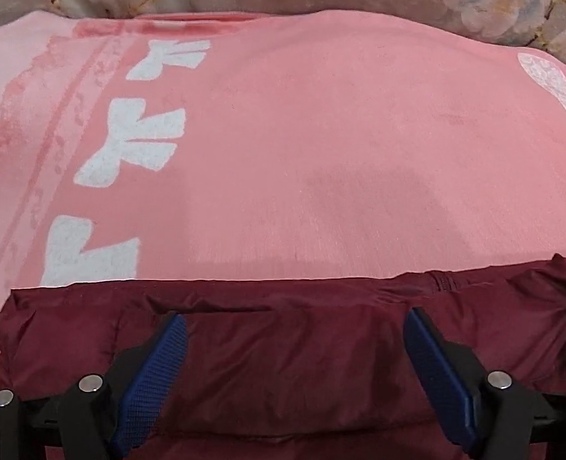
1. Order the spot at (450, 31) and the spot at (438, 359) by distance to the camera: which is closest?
the spot at (438, 359)
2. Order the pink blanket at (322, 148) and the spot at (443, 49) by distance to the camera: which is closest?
the pink blanket at (322, 148)
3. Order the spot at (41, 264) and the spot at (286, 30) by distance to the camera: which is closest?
the spot at (41, 264)
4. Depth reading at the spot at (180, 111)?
309 mm
